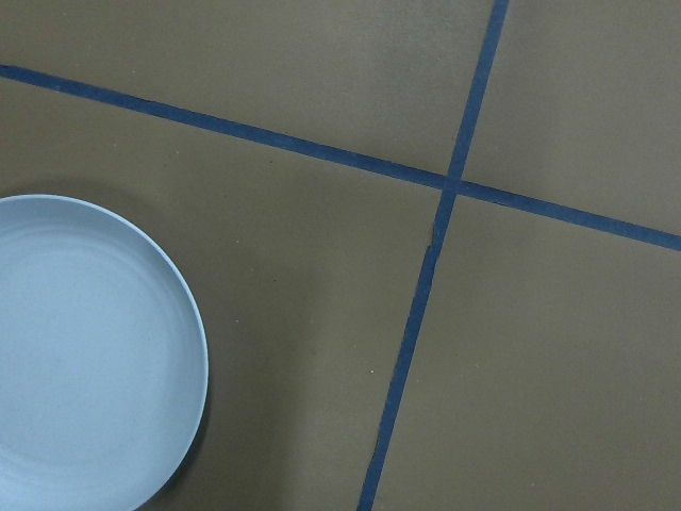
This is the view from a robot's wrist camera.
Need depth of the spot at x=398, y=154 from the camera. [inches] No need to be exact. 14 in
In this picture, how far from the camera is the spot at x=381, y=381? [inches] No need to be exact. 14 in
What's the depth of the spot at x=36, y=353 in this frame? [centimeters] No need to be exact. 35 cm
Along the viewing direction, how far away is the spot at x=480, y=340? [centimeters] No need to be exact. 34 cm
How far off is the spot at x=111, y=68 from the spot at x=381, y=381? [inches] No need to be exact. 12 in
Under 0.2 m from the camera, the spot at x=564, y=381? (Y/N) N
